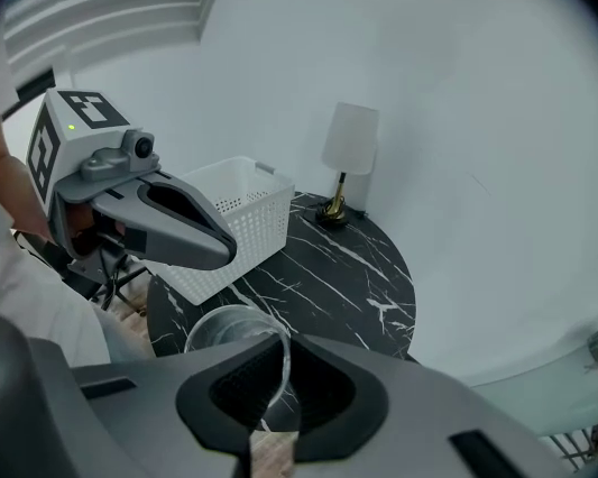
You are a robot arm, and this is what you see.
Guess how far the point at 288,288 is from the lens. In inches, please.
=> 16.4 inches.
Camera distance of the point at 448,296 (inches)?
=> 19.3 inches.
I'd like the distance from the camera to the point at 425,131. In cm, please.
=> 37.5 centimeters.
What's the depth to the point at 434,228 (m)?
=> 0.469 meters.
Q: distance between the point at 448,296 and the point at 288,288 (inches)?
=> 23.1 inches.
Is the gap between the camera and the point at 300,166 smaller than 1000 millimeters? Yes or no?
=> Yes.
